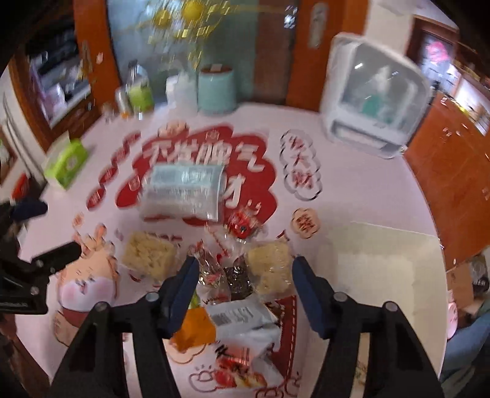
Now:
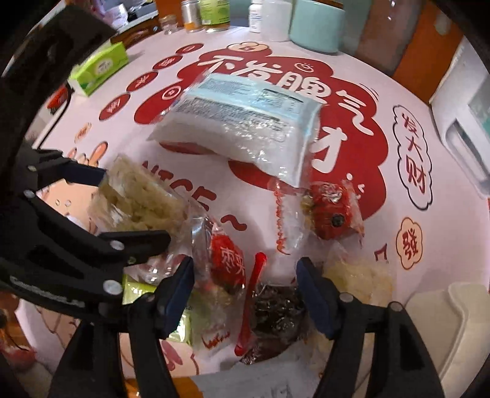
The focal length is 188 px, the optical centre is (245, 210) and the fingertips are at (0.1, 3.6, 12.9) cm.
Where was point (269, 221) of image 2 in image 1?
[212, 241]
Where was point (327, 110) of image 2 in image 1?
[230, 164]
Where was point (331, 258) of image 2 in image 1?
[249, 248]
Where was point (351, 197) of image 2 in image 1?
[245, 215]
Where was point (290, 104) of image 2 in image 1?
[205, 175]
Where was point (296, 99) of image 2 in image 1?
[208, 170]
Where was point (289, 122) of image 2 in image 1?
[206, 187]
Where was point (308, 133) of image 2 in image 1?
[218, 189]
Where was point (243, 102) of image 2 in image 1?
[180, 184]
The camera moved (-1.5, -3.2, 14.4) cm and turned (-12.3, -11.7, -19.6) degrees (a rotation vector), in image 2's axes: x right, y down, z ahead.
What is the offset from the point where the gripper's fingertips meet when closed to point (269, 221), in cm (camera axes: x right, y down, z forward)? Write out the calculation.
Match in image 1: (212, 241)
Lens distortion: small
With the camera's turn undone = (212, 241) rotated by (12.3, 11.7, 19.6) degrees = (249, 195)
Shift in y = 195 - 221 = -26 px
Pixels from centre = 195 - 210 = -15 px
Depth = (focal length · move down - pixels from centre · move ahead) / shift = (188 · (-3.2) - (-15) · 14.4) / (-26) = (-601.6 - (-216)) / (-26) = -385.6 / (-26) = 14.8 cm
Right of the camera = (x - centre x) · depth / focal length = (269 - 245) · 14.8 / 188 = 1.9 cm
Down from the camera = (y - centre y) · depth / focal length = (221 - 210) · 14.8 / 188 = 0.9 cm
Offset = (right, down, depth) - fingertips = (1.9, 0.9, 14.8) - (0.1, 3.6, 12.9) = (1.8, -2.7, 1.9) cm
Is that point where the fingertips would close? no
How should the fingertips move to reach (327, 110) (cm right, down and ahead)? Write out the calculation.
Match in image 1: (230, 164)
Lens distortion: too large to triangulate
Depth ≈ 19.2 cm
Right of the camera ≈ 10.1 cm
Down from the camera ≈ -12.5 cm
Offset = (right, down, depth) - fingertips = (10.1, -12.5, 19.2) - (0.1, 3.6, 12.9) = (10.0, -16.1, 6.3) cm
Is that point where the fingertips would close? no
